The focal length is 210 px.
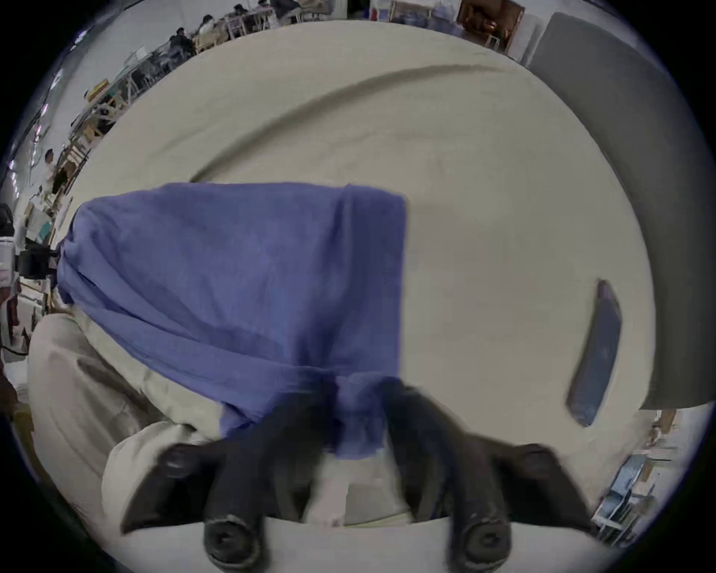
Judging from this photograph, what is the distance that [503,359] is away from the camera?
0.494m

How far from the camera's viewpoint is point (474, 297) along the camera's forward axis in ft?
1.648

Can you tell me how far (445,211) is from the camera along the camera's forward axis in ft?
1.642

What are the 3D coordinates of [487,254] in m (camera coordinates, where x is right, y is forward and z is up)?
(0.345, 0.495, 0.085)

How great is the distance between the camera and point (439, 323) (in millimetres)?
513

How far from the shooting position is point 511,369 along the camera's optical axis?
489 mm

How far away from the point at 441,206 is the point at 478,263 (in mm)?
177

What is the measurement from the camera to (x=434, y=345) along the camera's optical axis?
0.515m

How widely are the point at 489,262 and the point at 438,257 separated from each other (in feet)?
0.483

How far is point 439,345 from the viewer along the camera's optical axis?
0.514m

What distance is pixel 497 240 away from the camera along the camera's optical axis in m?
0.491

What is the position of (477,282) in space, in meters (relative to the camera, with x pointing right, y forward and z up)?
(0.315, 0.500, 0.010)

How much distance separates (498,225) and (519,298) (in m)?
0.214

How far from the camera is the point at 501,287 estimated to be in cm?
49.5

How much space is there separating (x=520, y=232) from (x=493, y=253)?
0.398 feet

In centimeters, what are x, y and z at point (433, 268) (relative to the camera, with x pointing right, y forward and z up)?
(19.0, 51.0, 4.5)
